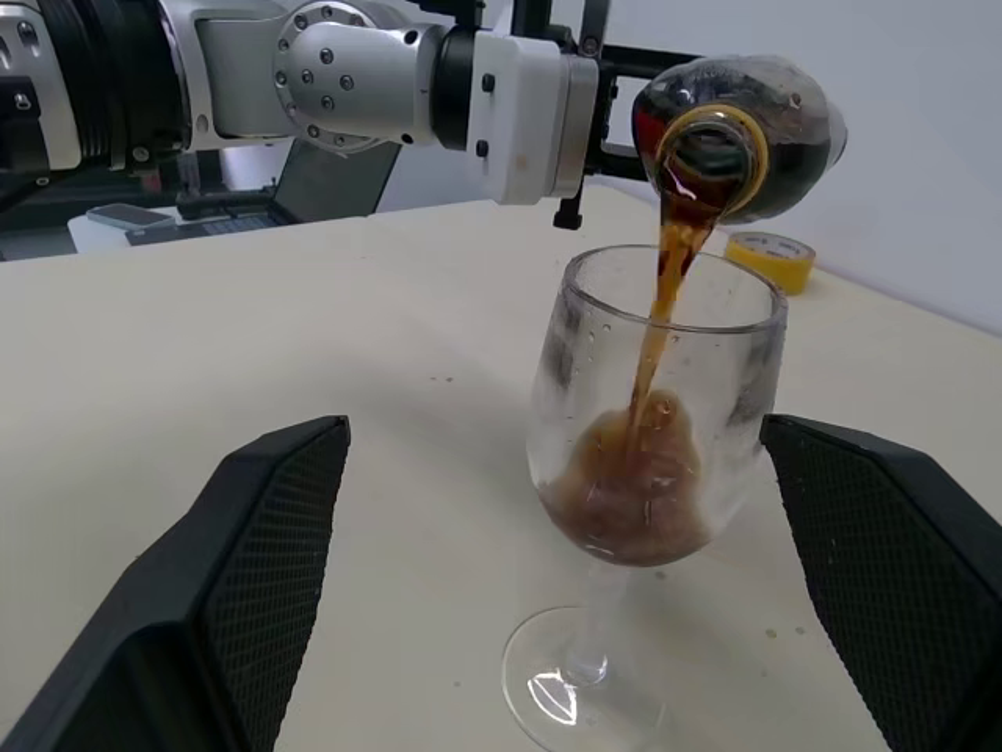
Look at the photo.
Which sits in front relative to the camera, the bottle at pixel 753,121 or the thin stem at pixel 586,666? the bottle
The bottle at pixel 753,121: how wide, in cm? 5.5 cm
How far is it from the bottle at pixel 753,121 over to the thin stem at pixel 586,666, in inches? 8.0 in
